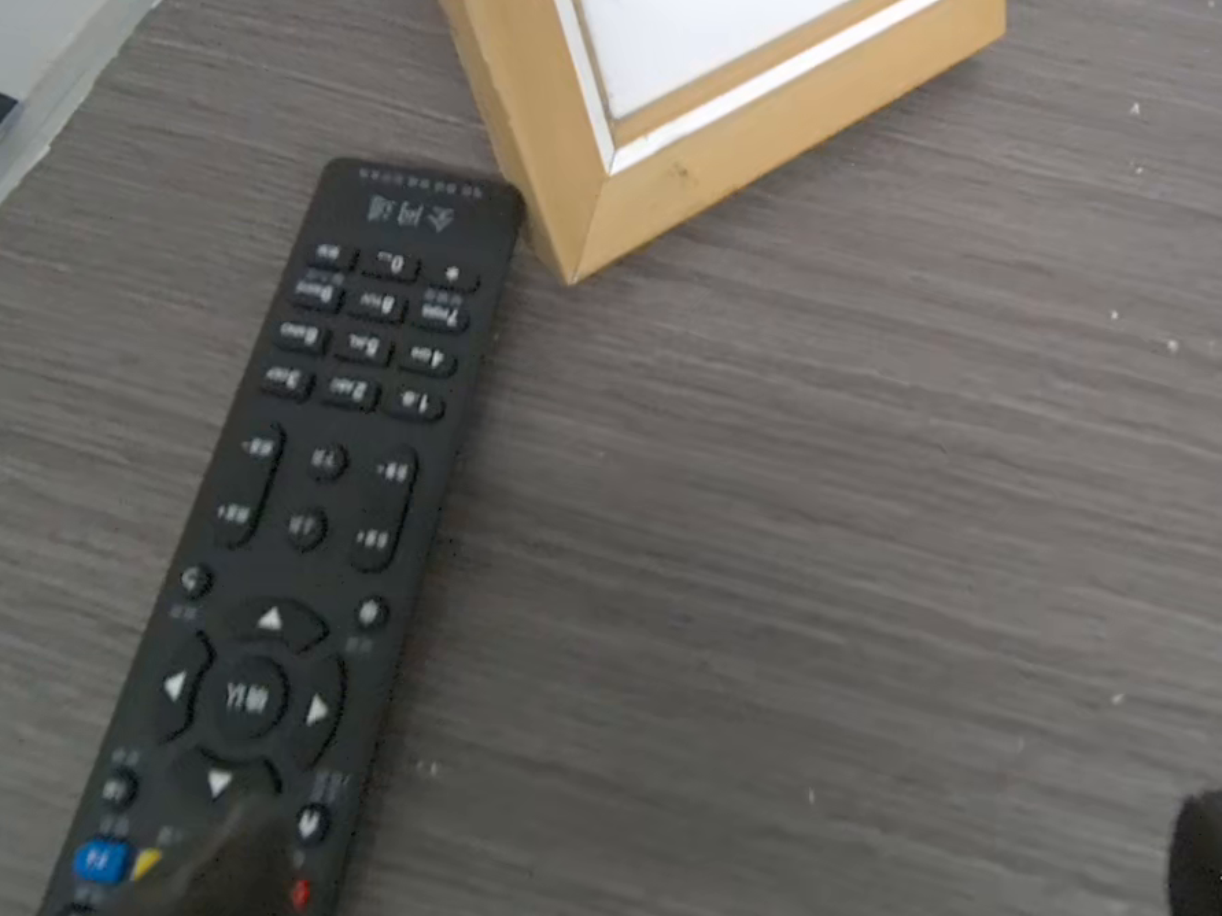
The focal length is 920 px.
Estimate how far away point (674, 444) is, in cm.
20.4
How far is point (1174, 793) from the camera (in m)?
0.176
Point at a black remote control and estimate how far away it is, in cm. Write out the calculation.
Pixel: (264, 669)
Edges: (149, 621), (394, 688)
Size in pixels = sqrt((394 - 149)^2 + (688 - 621)^2) = 254 px
Physical size ≈ 4.6 cm
Depth = focal length * physical size / size in pixels = 920 * 4.6 / 254 = 16.7 cm
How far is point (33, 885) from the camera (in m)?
0.156
